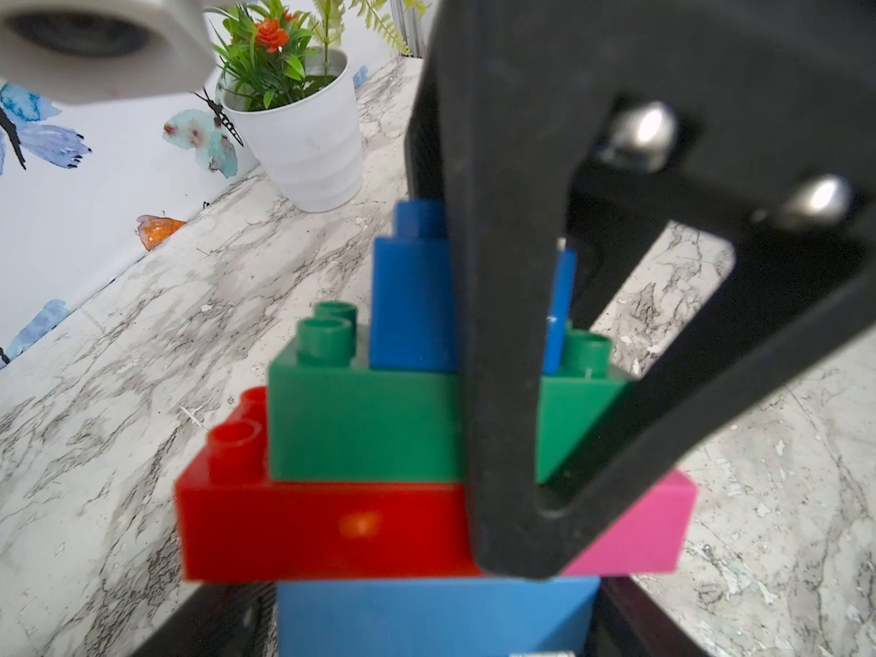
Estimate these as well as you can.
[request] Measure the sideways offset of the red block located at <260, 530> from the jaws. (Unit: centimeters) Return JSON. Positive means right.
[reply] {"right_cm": -2.6}
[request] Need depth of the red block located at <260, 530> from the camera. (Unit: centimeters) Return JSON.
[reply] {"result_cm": 6.1}
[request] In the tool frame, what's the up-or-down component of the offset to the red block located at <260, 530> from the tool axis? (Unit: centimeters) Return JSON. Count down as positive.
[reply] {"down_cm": -3.3}
